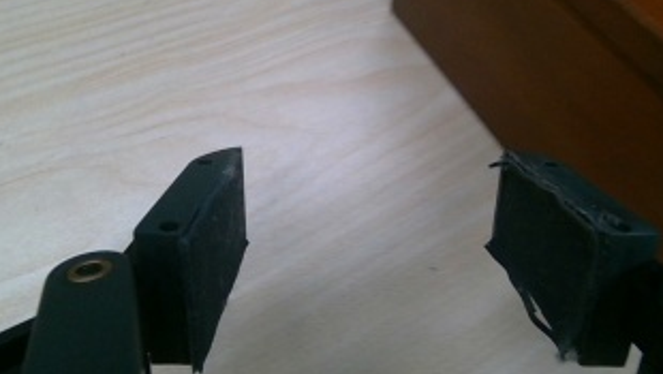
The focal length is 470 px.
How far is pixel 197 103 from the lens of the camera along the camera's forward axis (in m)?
0.148

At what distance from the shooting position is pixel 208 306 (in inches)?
3.07

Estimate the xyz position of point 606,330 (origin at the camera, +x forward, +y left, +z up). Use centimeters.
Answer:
(7.3, -4.3, -2.2)

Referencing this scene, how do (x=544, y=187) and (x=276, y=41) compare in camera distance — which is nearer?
(x=544, y=187)

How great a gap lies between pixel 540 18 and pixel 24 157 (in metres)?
0.147

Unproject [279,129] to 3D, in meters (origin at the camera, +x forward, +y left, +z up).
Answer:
(0.145, 0.016, 0.018)

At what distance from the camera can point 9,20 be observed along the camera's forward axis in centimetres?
16.1

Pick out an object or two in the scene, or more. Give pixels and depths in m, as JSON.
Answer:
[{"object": "box wall", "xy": [576, 65], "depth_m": 0.108}]

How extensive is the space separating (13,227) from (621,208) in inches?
5.58

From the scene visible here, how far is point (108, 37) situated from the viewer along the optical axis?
0.524 ft

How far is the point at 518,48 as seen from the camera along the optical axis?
0.403 feet

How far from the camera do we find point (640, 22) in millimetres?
91

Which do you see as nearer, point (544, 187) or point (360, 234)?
point (544, 187)

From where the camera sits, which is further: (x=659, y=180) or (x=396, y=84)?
(x=396, y=84)

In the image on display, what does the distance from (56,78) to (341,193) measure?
0.332ft

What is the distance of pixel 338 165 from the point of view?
0.140 meters

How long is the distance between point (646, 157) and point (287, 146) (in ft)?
0.305

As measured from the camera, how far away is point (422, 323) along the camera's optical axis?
0.120 meters
